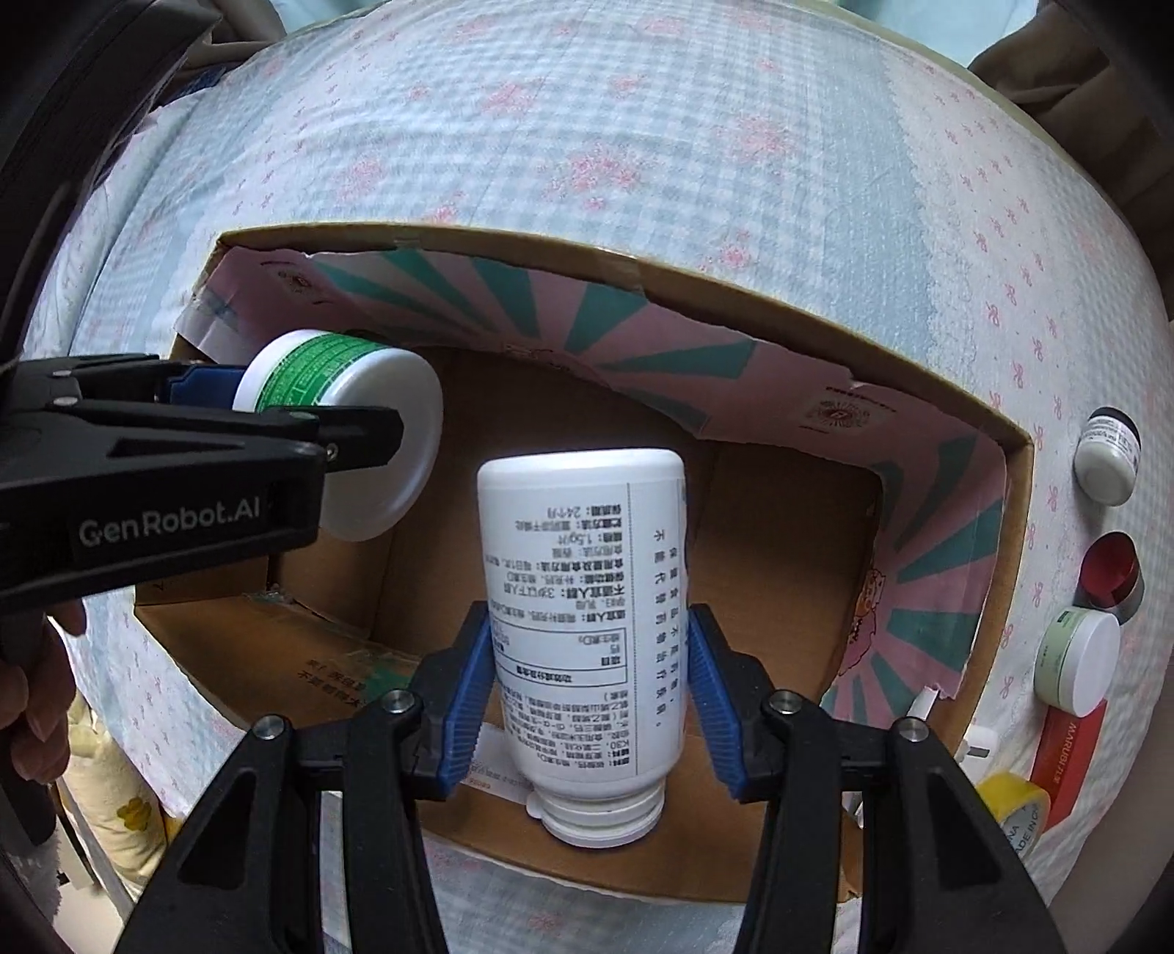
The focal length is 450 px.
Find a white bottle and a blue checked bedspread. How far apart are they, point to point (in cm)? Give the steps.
White bottle: at (588, 588), depth ≈ 8.4 cm
Blue checked bedspread: at (588, 147), depth ≈ 20.3 cm
Gap across the image ≈ 22.4 cm
Depth gap = 20.3 - 8.4 = 11.9 cm
Straight-line distance = √(gap across the image² + depth gap²) = √(22.4² + 11.9²) = 25.4 cm
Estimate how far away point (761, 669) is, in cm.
8.6
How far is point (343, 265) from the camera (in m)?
0.126
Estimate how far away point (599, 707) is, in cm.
8.7
